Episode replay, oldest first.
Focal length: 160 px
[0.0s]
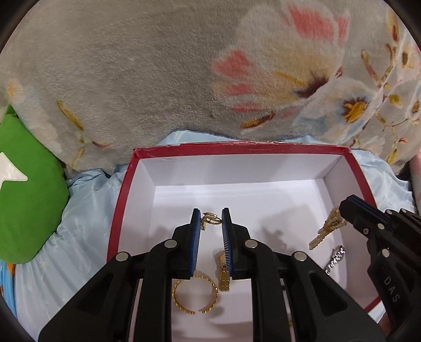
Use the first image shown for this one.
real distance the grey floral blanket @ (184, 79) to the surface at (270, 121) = 5.7 inches
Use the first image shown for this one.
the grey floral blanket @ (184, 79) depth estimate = 6.7 inches
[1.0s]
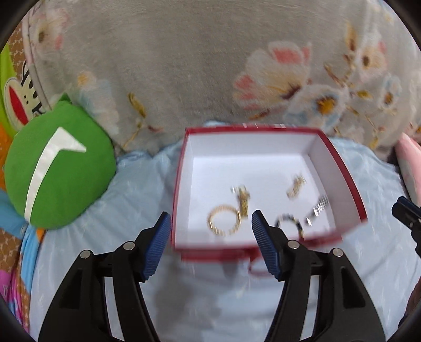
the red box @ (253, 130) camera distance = 13.2 inches
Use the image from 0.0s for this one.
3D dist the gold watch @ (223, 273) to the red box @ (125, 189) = 6.2 inches
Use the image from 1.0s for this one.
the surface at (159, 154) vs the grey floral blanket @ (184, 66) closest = the grey floral blanket @ (184, 66)
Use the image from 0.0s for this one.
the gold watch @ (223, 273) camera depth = 6.9 inches
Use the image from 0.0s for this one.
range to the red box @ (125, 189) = 6.6 inches
